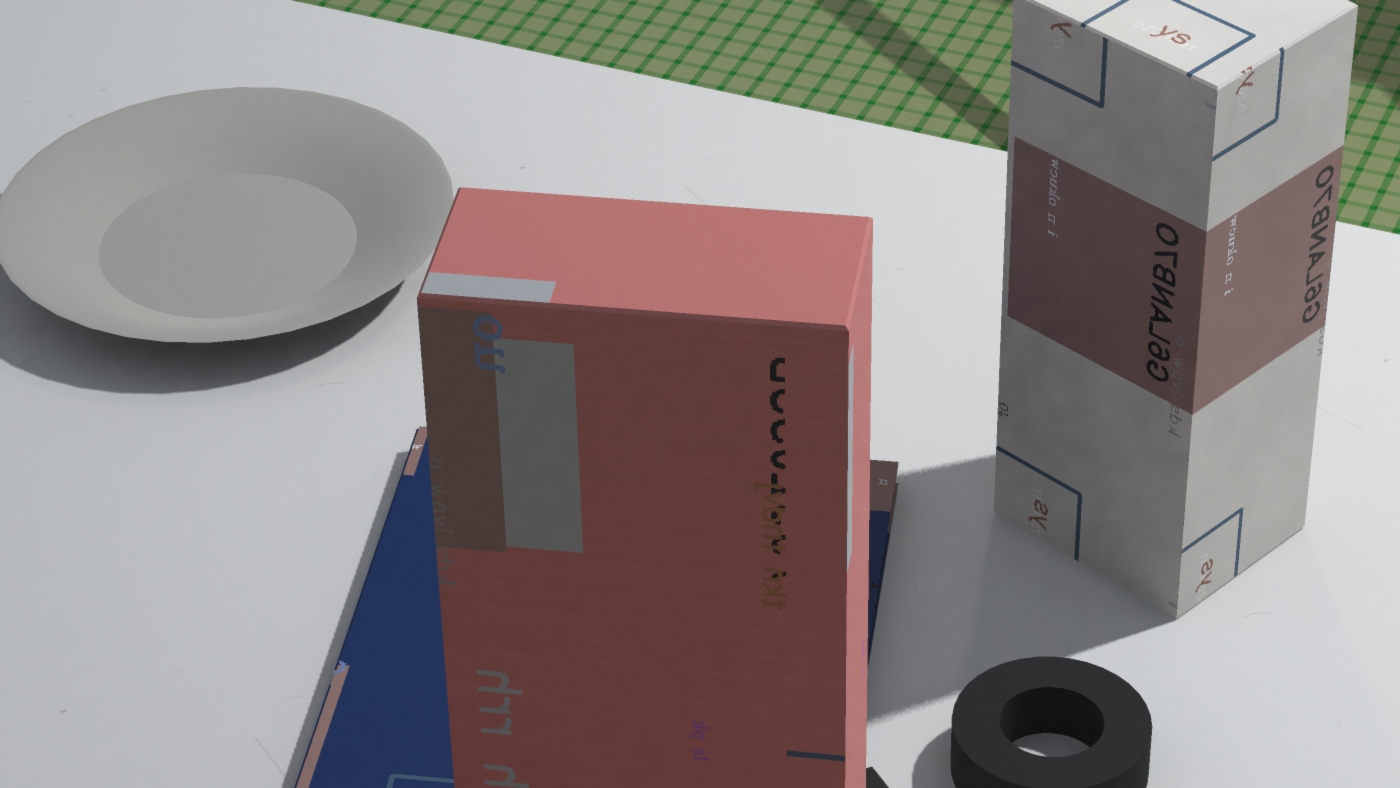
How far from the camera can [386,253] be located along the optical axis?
134.7 cm

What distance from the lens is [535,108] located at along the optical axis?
4.745 ft

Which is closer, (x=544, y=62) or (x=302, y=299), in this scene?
(x=302, y=299)

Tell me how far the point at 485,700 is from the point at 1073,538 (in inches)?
17.35

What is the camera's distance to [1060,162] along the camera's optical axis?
1.134 metres

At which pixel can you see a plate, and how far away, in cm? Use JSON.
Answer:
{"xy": [223, 214], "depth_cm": 138.3}

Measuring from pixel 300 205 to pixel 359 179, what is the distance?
0.024m

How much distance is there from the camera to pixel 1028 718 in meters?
1.142

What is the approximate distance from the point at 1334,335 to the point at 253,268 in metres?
0.394

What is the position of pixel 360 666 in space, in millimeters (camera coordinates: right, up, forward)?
(-107, -86, 1163)

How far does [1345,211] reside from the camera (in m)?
2.502

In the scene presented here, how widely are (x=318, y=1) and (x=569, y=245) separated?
6.664ft

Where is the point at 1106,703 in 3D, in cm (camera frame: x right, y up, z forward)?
(12.5, -9.5, 113.0)

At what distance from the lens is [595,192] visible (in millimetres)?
1398

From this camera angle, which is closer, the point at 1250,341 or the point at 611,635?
the point at 611,635

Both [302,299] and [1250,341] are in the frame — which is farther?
[302,299]

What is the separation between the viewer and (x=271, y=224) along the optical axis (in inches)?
54.20

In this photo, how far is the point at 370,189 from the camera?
138.5 cm

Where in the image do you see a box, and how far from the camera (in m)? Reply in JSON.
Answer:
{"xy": [1167, 279], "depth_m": 1.122}
